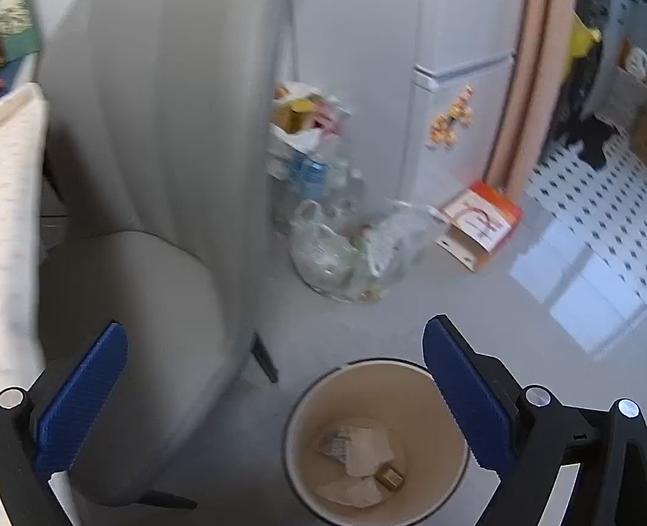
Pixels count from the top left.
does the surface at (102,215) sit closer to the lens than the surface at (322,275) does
Yep.
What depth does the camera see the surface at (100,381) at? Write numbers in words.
Eight centimetres.
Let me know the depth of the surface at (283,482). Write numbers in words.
Seventy-four centimetres.
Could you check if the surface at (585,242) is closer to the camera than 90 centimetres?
Nope.
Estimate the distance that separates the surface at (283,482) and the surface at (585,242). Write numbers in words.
One hundred thirty-two centimetres.
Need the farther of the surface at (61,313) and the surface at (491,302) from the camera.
The surface at (491,302).
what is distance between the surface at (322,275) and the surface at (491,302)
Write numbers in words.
Fifty-three centimetres.
